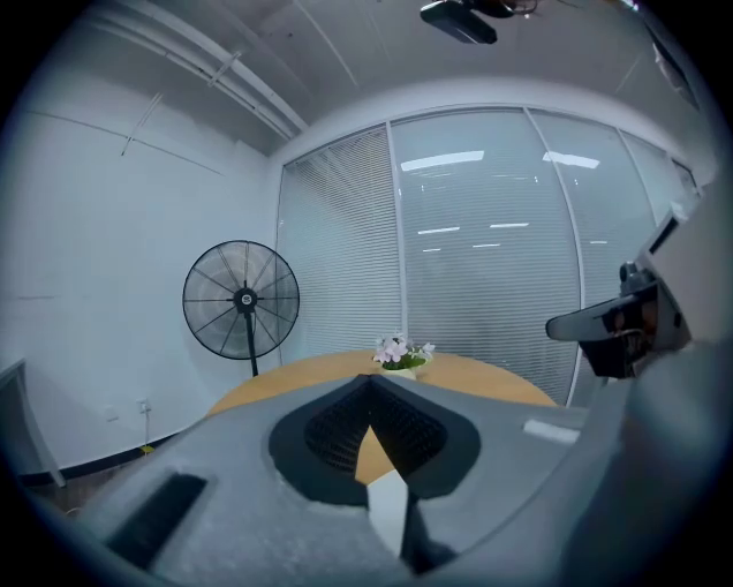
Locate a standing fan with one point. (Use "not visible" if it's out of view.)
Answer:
243,302
